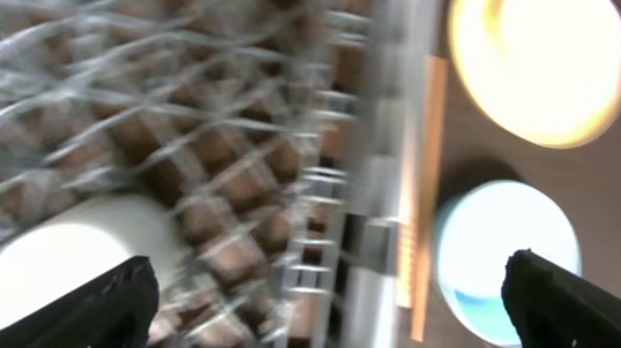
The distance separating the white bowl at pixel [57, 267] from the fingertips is 13cm.
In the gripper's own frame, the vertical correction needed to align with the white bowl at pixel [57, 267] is 5cm down.
